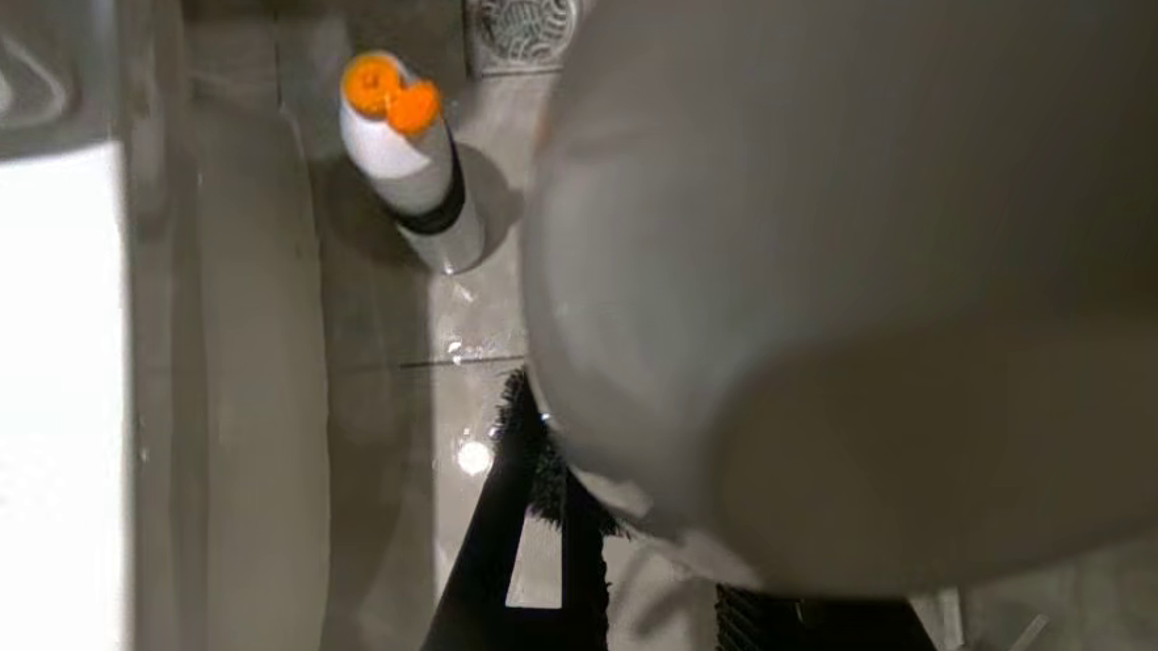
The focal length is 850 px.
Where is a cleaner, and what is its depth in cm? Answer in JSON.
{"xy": [393, 129], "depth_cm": 44.0}
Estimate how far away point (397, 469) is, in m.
0.679
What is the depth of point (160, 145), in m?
0.306
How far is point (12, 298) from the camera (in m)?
0.273
